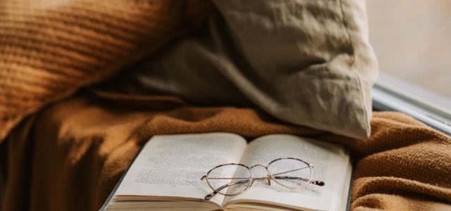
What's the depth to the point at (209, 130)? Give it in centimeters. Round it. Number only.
103

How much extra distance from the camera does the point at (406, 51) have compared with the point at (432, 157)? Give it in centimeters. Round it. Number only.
33

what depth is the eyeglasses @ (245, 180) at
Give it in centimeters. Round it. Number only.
89

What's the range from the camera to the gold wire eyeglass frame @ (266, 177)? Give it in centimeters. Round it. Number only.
89

